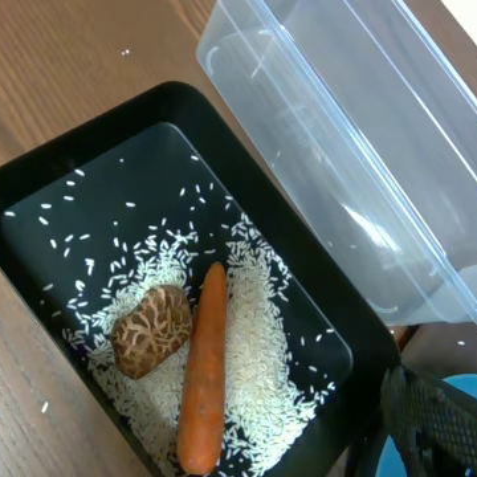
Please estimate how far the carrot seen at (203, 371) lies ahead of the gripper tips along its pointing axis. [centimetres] Still 13.9 centimetres.
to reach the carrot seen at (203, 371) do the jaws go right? yes
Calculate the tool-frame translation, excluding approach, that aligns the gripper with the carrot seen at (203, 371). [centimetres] Move 1.4 centimetres to the right and 12.4 centimetres down.
